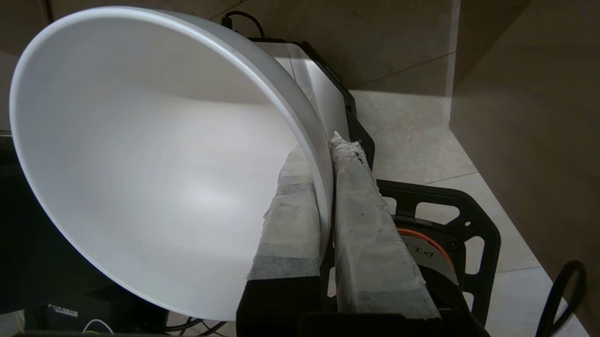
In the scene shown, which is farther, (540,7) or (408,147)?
(408,147)

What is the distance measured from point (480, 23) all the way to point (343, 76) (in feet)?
1.245

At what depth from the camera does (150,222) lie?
0.518ft

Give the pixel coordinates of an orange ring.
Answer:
[440,249]

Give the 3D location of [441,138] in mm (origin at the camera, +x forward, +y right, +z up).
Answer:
(870, 378, 79)

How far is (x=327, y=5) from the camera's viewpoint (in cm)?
82.8

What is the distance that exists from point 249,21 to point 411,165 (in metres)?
0.600

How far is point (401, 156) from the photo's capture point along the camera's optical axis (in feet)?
3.007

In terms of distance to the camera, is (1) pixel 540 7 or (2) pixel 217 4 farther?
(2) pixel 217 4

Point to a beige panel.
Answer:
(536, 112)

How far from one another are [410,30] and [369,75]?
14.3cm

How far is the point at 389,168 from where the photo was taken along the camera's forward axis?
3.079 feet

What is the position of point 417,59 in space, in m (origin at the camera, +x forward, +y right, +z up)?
(0.821, 0.295, 0.276)

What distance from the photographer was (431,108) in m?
0.851

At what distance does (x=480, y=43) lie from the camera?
547mm

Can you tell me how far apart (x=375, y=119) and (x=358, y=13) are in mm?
277

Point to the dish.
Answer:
(139, 157)

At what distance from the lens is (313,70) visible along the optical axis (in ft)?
2.201

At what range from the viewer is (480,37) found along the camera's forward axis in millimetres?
549

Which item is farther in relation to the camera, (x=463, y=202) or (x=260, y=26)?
(x=260, y=26)
